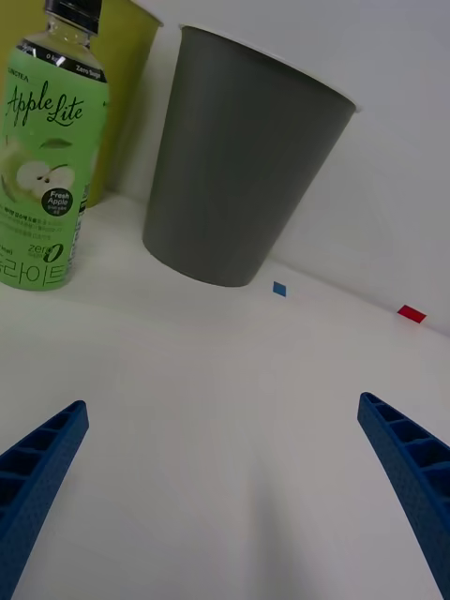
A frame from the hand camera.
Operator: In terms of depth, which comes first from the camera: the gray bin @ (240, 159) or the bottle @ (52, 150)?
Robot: I'd say the bottle.
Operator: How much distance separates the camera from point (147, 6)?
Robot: Its depth is about 46.1 centimetres.
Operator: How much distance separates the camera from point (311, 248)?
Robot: 58.6 centimetres from the camera.
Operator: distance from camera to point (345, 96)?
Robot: I'd estimate 33.4 centimetres.
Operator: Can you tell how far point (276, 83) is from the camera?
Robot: I'd say 31.3 centimetres.
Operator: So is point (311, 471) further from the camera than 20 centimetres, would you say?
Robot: yes
